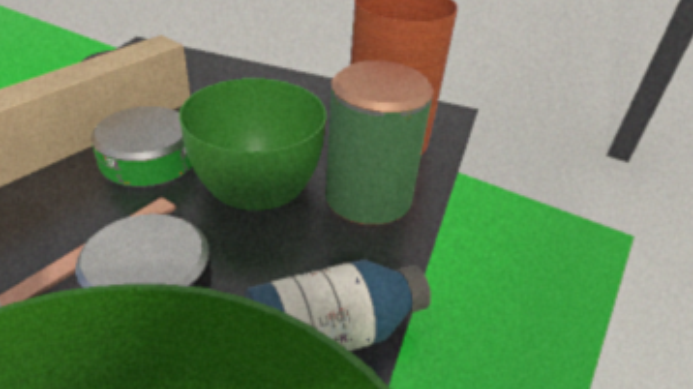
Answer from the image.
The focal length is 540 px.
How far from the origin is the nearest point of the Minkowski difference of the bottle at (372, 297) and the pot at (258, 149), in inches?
4

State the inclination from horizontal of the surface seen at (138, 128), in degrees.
0

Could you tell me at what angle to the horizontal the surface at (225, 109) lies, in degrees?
83

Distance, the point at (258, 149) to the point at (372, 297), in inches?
9

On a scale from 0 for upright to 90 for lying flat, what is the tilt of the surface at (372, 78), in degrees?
90

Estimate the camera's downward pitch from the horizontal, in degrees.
38

